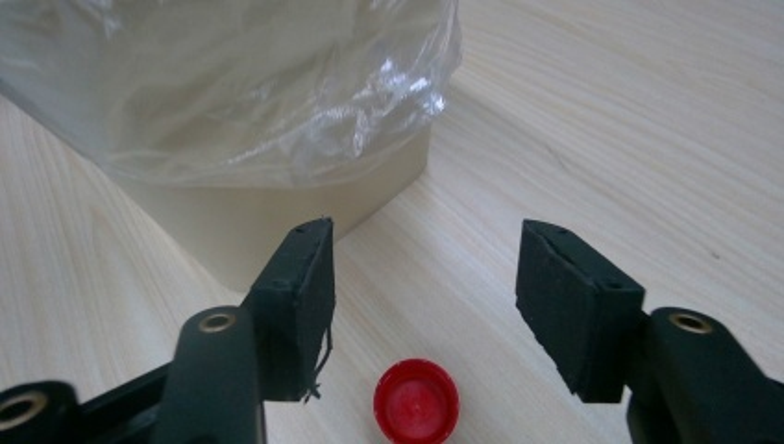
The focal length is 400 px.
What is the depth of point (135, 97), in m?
0.095
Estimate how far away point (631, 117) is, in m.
0.253
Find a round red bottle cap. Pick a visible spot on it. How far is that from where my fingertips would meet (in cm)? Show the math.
Where the fingertips would meet: pixel (423, 245), depth ≈ 11.2 cm
Round red bottle cap: pixel (415, 398), depth ≈ 16.1 cm
Forward = object depth - fingertip depth = 16.1 - 11.2 = 4.9 cm
Right of the fingertips ≈ 0.1 cm
Down from the fingertips ≈ 6.5 cm
Distance = √(forward² + right² + down²) = √(4.9² + 0.1² + 6.5²) = 8.1 cm
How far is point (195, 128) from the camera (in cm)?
11.0
